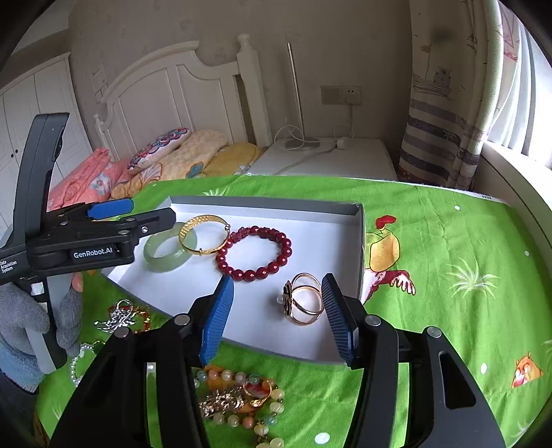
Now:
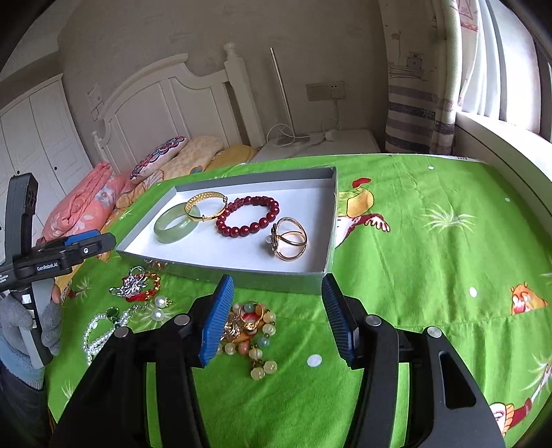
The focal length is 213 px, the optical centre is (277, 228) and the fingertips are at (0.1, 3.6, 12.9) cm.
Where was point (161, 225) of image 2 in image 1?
[152, 249]
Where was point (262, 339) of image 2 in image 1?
[269, 418]
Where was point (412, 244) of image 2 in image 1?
[435, 312]
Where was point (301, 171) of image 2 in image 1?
[320, 203]
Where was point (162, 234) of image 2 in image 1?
[153, 261]
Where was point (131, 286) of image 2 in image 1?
[118, 321]
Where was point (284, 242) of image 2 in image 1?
[299, 309]
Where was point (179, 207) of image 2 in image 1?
[174, 231]
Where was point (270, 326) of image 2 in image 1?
[278, 405]
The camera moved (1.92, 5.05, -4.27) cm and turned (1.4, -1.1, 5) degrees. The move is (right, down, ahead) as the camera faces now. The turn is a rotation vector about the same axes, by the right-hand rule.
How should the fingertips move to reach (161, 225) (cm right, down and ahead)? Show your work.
Same point in image 1: (152, 249)
Lens distortion: too large to triangulate
Estimated depth ≈ 29.4 cm
Right of the camera ≈ -18.0 cm
Down from the camera ≈ -0.4 cm
From the fingertips = (right, down, depth) - fingertips = (-18.0, -0.4, 29.4) - (0.1, 3.6, 12.9) = (-18.1, -4.0, 16.5) cm
Is that point where the fingertips would close? no
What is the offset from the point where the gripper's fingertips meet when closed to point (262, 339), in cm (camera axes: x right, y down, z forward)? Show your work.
Same point in image 1: (269, 418)
Lens distortion: too large to triangulate
Estimated depth ≈ 14.1 cm
Right of the camera ≈ -1.1 cm
Down from the camera ≈ 8.2 cm
From the fingertips = (right, down, depth) - fingertips = (-1.1, 8.2, 14.1) - (0.1, 3.6, 12.9) = (-1.2, 4.6, 1.2) cm
Is that point where the fingertips would close? no
